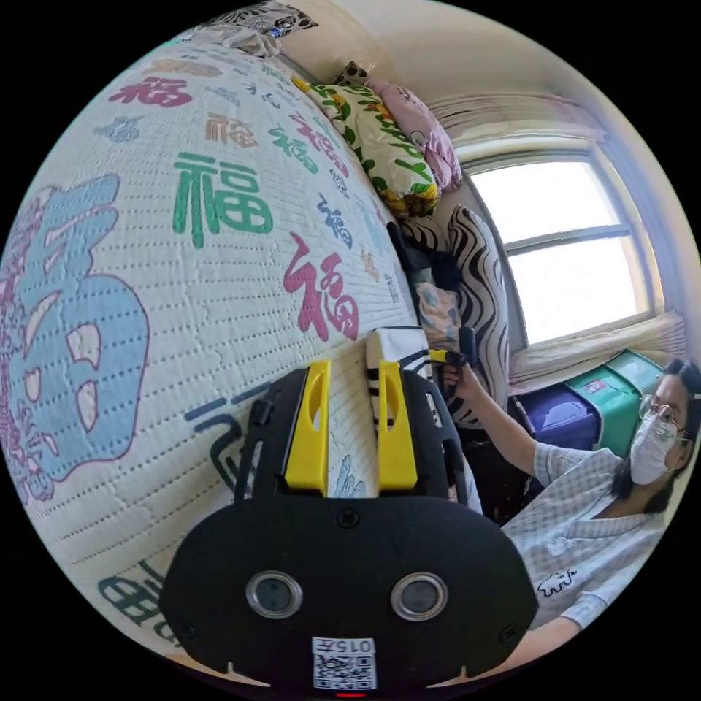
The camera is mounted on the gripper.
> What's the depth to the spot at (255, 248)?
The camera is 14.3 centimeters from the spot at (255, 248).
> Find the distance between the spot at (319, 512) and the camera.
That's 4.7 centimeters.
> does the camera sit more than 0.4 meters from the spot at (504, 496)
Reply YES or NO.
YES
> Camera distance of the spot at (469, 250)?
It's about 75.5 centimeters away.
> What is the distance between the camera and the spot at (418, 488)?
The spot at (418, 488) sits about 5.9 centimeters away.
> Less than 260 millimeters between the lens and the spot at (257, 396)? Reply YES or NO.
YES
